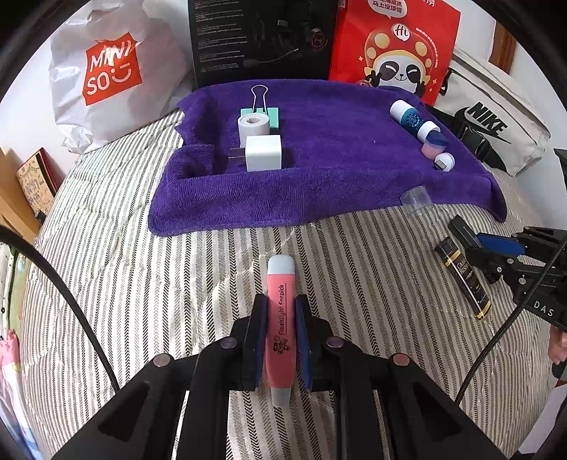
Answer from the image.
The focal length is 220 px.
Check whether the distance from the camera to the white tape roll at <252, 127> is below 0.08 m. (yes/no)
No.
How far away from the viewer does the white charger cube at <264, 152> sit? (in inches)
6.2 in.
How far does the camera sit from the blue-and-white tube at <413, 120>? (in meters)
0.216 m.
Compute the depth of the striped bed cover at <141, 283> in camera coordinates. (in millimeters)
130 mm.
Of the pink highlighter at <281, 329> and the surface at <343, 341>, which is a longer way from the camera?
The pink highlighter at <281, 329>.
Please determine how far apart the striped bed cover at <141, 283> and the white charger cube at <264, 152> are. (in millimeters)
133 mm.
